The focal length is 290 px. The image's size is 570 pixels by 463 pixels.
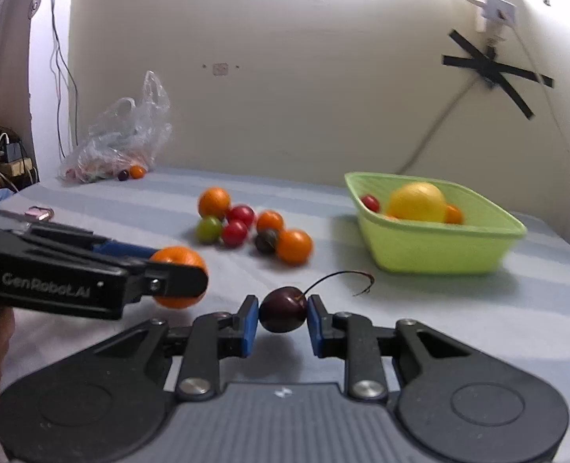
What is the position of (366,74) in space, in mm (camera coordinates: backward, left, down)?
(-433, -137, -265)

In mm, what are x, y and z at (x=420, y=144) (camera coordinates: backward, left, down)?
(-451, -232, -149)

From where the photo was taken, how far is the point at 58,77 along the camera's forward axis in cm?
59.5

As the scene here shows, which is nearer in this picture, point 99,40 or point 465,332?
point 465,332

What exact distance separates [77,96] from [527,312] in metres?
1.056

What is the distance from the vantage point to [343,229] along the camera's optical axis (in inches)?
12.77

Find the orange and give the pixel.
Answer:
[178, 259]

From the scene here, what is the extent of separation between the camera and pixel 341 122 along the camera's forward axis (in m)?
0.482

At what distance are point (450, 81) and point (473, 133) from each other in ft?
0.319

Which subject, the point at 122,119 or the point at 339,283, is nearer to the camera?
the point at 339,283

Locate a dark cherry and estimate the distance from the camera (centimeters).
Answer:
(283,309), 12.7 centimeters

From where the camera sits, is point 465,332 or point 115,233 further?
point 115,233

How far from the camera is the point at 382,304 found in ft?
0.666

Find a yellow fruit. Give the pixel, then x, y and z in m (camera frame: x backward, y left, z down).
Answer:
[418, 202], at (-0.255, -0.125, -0.027)

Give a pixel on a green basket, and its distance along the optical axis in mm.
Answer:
[438,248], 210 mm

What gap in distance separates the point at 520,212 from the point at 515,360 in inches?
16.71

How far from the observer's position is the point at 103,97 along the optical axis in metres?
0.616

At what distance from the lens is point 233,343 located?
0.307 ft

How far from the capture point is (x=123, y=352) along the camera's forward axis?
7.2cm

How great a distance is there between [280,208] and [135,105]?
43.9 centimetres

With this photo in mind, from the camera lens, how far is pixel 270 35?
45.2 cm

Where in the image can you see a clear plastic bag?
[123,137]

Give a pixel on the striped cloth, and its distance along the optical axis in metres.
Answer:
[446,315], 0.188 metres
